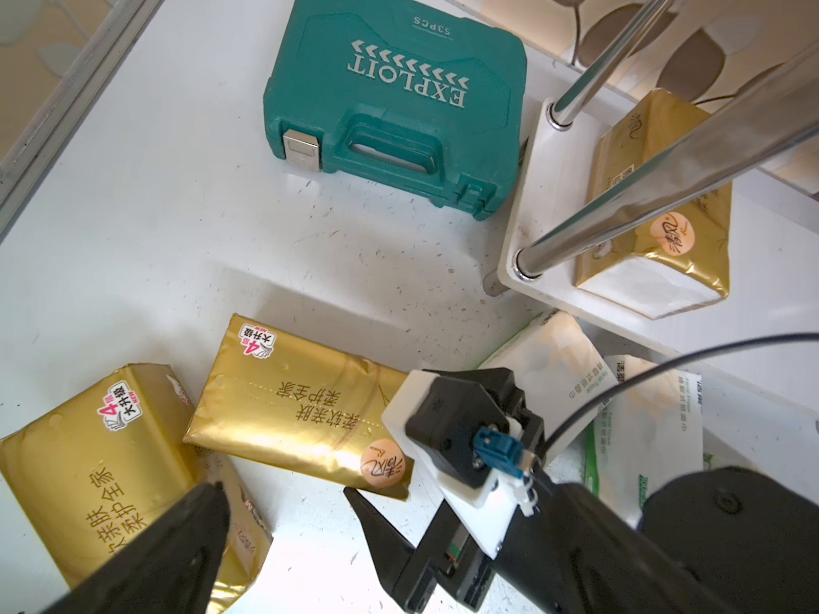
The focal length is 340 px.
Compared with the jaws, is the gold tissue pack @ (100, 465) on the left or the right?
left
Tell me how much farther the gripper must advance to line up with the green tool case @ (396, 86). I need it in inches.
12.4
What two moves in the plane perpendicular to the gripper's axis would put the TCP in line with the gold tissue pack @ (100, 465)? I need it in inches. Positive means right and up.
[-6.8, -3.2]
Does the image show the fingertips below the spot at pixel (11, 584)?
no
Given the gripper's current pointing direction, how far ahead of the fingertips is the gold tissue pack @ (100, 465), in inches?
3.1
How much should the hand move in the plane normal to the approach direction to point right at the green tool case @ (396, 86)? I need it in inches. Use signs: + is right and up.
[0.3, 4.6]
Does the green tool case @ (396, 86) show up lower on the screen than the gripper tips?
no
